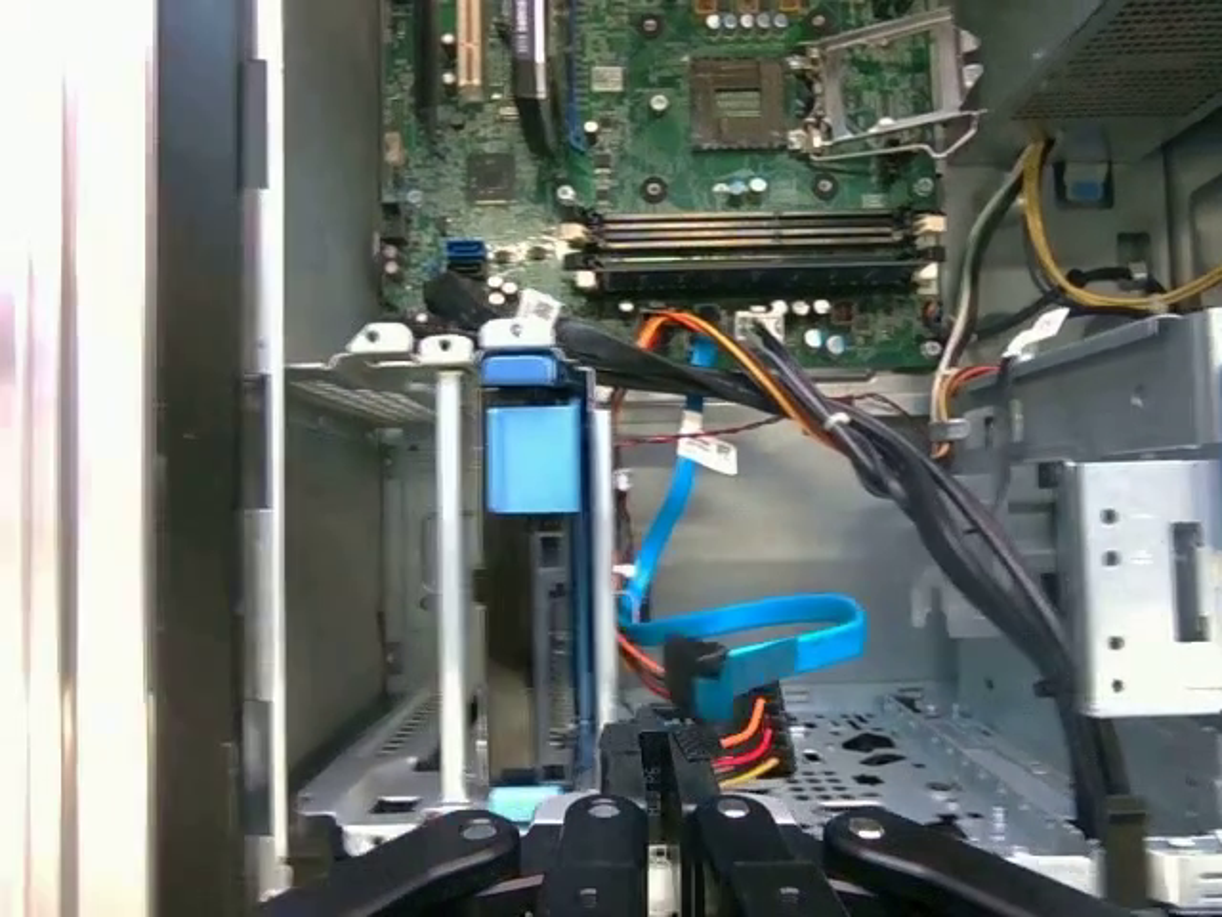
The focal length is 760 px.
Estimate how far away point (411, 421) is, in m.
0.33
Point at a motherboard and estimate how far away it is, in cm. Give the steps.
Pixel: (600, 153)
Edge pixels: (382, 186), (938, 186)
Apparent size = 938 − 382 = 556 px
Physical size ≈ 24.4 cm
Depth = focal length × physical size / apparent size = 760 × 24.4 / 556 = 33.4 cm
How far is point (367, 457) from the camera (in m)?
0.32
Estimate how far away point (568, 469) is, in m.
0.19
